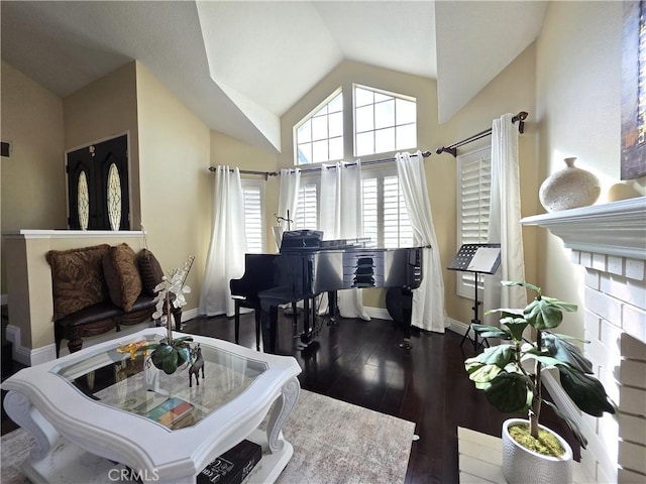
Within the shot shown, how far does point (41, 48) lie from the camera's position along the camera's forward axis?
3211mm

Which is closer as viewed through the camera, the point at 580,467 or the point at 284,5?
the point at 580,467

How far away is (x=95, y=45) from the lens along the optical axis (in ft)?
9.84

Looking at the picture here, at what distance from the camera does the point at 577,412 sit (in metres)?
1.56

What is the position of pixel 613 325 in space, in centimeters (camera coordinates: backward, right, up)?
(-113, 124, -36)

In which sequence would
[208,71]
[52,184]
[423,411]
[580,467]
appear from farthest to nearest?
[52,184]
[208,71]
[423,411]
[580,467]

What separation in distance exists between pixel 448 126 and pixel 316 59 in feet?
6.47

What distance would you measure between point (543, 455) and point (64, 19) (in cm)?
509

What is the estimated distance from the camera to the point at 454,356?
252cm

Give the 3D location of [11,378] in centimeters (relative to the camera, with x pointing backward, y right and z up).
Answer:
(-123, -145, -63)

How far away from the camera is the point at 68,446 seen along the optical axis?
1.37 m

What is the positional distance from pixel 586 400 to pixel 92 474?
6.75ft

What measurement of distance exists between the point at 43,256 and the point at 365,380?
3025 mm

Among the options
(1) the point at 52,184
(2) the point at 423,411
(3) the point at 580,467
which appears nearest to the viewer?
(3) the point at 580,467

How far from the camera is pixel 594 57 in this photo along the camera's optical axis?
4.76ft

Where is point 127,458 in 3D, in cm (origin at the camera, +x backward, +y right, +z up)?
(-87, -64, -71)

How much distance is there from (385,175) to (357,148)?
60cm

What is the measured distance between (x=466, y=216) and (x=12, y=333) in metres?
4.68

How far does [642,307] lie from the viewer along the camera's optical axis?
958 millimetres

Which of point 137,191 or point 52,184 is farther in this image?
point 52,184

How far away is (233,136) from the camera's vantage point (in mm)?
4109

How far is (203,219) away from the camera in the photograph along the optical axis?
4004 mm

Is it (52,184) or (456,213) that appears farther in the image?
(52,184)
